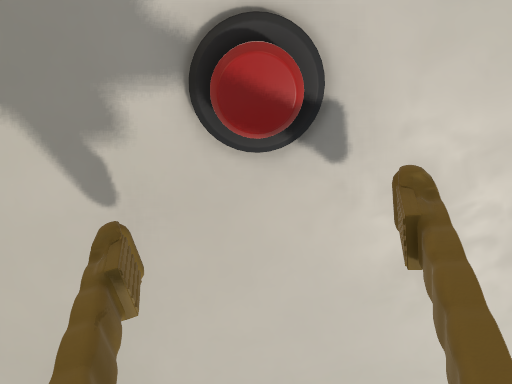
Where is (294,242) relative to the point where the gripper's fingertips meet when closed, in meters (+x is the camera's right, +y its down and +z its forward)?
(0.022, 0.017, 0.054)

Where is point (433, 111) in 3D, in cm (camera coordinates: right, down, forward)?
(9.7, -4.4, 19.7)

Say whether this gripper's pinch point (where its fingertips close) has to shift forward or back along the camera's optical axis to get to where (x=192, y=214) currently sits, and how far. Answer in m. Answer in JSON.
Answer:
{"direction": "forward", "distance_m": 0.045}

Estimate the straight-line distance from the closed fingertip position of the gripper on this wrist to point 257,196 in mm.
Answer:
43

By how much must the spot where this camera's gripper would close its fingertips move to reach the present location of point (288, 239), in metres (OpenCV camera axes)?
(0.018, 0.015, 0.053)

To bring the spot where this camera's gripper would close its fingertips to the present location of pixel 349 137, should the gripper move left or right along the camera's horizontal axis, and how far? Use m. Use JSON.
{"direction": "right", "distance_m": 0.050}

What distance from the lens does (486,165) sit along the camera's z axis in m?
0.210

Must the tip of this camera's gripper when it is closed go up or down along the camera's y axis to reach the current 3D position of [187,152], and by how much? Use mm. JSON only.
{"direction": "up", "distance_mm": 38}

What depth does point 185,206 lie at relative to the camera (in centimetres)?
21.9

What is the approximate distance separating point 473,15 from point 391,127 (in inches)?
2.55

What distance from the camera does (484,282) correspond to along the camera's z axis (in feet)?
0.798

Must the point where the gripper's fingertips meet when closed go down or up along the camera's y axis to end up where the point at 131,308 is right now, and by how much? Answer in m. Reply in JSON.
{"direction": "down", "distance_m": 0.033}

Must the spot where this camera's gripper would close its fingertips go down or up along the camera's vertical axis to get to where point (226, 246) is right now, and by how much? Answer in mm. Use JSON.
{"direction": "down", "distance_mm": 20}

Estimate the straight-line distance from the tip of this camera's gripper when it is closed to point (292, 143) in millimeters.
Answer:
54

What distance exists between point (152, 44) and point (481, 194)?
8.14 inches

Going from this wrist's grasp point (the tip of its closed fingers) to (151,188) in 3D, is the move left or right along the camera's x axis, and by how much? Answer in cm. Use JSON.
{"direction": "left", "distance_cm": 6.5}

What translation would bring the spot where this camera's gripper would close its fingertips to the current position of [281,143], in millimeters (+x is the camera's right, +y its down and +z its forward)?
(11, -41, 17)

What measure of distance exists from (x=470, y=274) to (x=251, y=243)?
14.5 cm

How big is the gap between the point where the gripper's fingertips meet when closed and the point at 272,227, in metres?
0.050

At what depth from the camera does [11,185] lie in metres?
0.213
